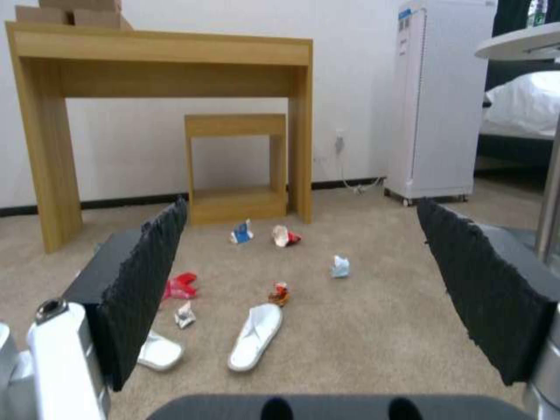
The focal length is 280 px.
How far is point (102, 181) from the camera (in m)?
1.897
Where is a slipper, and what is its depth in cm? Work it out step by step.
Pixel: (255, 337)
Opposite edges: (241, 372), (271, 303)
Apparent span = sqrt((271 - 241)^2 + (372 - 303)^2) = 75 px
Physical span: about 23.0 cm
Depth = focal length * physical span / apparent span = 280 * 23.0 / 75 = 85.9 cm
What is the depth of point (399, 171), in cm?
198.8
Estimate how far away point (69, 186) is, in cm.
154.6
